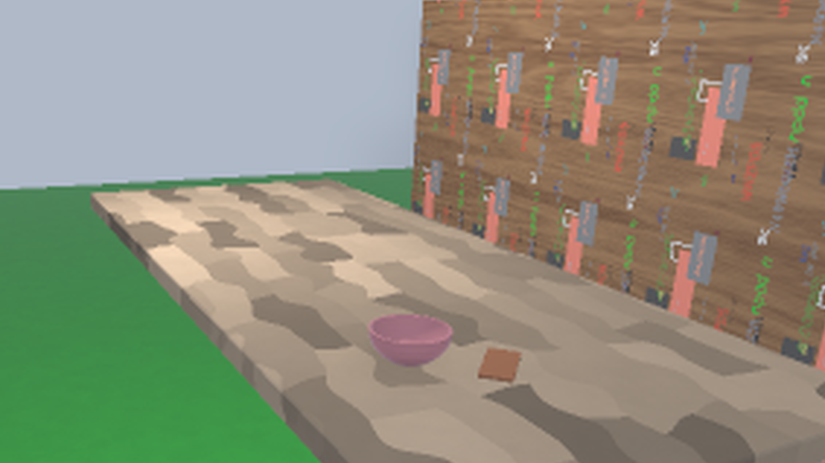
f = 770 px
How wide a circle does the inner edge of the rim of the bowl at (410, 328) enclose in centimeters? 8
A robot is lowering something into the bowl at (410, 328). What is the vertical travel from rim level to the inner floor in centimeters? 2
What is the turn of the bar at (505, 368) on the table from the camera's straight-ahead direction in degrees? 12
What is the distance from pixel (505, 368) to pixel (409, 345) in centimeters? 10
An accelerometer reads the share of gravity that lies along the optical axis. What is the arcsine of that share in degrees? 14
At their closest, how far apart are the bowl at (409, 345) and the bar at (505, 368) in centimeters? 4
